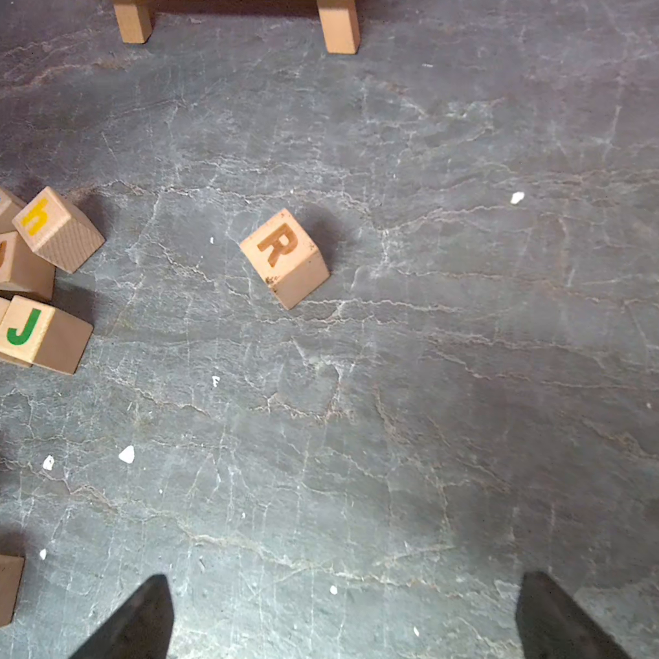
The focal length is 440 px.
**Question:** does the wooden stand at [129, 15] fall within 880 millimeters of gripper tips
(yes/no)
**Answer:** Yes.

